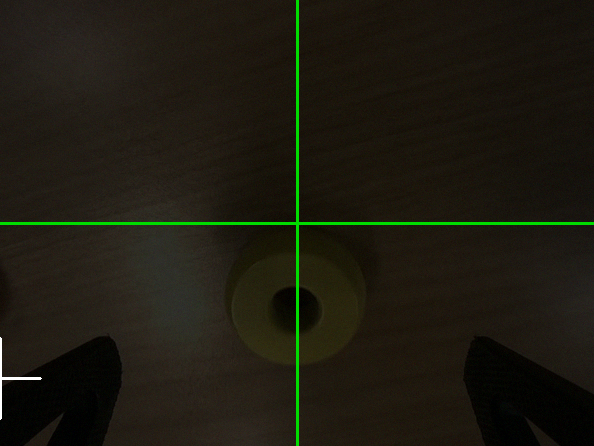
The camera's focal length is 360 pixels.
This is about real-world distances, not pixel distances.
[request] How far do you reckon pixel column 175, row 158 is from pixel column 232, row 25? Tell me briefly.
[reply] 46 mm or so.
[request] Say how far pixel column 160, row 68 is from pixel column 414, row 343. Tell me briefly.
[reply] Approximately 134 mm.
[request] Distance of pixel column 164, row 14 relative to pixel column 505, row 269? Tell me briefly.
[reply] About 143 mm.
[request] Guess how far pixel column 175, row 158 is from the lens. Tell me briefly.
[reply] Somewhere near 122 mm.
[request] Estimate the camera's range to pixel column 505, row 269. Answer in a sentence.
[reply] It's roughly 130 mm from the lens.
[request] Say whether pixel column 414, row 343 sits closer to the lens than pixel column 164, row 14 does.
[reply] no
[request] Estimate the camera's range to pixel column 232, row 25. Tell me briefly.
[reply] Somewhere near 108 mm.
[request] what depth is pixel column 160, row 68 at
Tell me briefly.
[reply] Around 113 mm.
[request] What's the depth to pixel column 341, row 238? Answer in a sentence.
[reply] The depth is 128 mm.
